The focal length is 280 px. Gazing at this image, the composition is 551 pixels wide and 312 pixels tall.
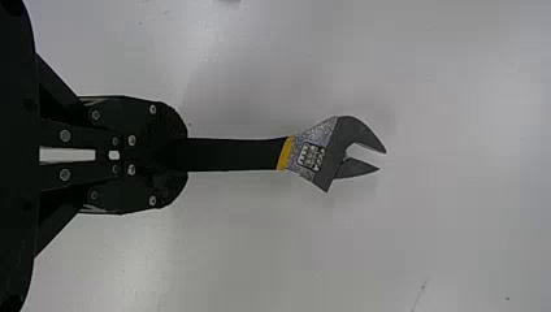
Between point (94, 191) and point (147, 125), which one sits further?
point (147, 125)

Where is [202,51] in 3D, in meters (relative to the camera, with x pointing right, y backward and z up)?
(-0.055, -0.212, 0.078)

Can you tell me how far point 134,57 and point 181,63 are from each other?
36 mm

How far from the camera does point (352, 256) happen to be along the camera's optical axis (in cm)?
21.8

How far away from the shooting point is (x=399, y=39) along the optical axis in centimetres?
21.0

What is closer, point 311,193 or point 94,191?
point 94,191

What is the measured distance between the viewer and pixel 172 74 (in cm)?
21.3

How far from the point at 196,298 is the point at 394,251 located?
0.521ft

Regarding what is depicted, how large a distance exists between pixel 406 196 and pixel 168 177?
0.564ft

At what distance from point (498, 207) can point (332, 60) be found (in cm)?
17.1

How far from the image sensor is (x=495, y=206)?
215 mm

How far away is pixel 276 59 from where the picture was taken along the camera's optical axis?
211 mm

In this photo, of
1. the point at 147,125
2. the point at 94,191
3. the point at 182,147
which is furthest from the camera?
the point at 182,147

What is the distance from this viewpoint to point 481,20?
0.208 m

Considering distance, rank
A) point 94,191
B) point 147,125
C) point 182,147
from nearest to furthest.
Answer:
point 94,191
point 147,125
point 182,147

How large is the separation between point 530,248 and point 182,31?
1.032ft

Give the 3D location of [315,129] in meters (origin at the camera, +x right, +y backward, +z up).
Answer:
(0.026, -0.184, 0.017)

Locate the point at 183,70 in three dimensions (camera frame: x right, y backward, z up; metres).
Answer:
(-0.069, -0.212, 0.063)

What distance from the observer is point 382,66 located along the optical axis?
0.692ft

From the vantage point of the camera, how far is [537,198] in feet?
0.703

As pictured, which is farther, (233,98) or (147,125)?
(233,98)

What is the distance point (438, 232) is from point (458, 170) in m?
0.049

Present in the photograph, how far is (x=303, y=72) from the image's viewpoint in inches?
8.33
